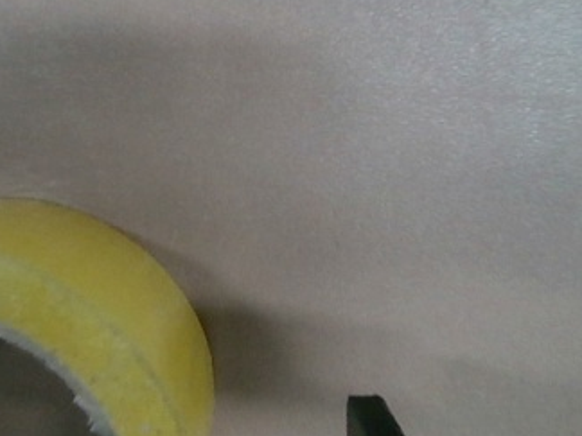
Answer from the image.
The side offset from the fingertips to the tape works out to 0.020 metres to the left.
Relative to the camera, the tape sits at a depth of 0.134 metres.
